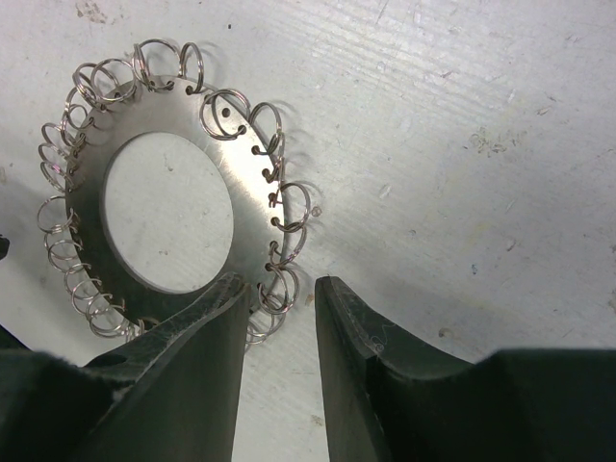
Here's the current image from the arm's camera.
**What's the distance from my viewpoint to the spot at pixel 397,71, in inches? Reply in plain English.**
The spot at pixel 397,71 lies at roughly 6.6 inches from the camera.

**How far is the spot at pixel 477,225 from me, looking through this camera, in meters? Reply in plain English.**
The spot at pixel 477,225 is at a depth of 0.171 meters.

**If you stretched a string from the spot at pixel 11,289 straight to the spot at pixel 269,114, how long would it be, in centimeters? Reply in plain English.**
Between the spot at pixel 11,289 and the spot at pixel 269,114, the distance is 22.6 centimeters.

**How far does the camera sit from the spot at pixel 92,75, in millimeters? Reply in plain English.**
The distance between the lens and the spot at pixel 92,75 is 217 millimeters.

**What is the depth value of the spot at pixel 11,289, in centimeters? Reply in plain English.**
The spot at pixel 11,289 lies at roughly 27.6 centimeters from the camera.

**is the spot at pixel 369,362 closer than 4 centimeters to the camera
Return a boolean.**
false

